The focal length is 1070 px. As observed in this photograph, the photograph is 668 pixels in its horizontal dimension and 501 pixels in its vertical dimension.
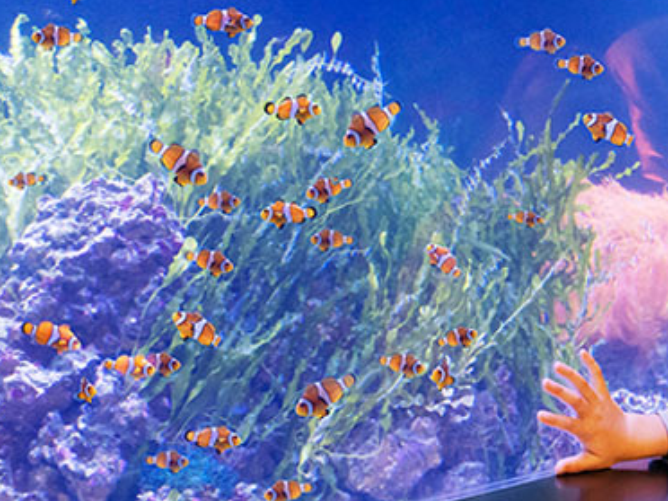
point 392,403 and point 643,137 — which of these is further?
point 643,137

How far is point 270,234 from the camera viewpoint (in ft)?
10.1

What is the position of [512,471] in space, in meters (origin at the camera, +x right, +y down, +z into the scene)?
(0.54, 0.67, 3.19)

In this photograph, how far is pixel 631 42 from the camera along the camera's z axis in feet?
12.6

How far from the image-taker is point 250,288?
3.05 metres

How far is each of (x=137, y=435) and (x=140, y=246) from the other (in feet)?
1.59

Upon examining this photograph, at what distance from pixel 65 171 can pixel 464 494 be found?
1.38m

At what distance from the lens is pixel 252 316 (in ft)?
10.0

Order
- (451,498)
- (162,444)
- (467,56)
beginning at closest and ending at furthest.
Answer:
1. (451,498)
2. (162,444)
3. (467,56)

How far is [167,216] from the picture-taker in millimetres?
2944

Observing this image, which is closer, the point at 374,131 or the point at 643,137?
the point at 374,131

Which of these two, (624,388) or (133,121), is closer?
(133,121)

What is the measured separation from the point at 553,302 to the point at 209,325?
3.49 ft

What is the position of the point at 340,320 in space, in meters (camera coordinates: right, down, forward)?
(0.02, 0.20, 3.09)

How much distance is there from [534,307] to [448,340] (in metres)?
0.30

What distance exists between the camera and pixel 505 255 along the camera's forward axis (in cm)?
326

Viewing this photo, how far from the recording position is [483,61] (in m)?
3.36

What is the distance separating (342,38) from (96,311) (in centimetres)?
117

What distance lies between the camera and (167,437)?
112 inches

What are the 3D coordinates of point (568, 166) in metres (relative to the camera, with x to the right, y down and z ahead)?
(0.76, -0.27, 3.39)

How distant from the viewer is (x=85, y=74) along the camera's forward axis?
3.00 meters

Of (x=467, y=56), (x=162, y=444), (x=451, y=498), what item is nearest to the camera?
(x=451, y=498)

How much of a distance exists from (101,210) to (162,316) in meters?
0.34
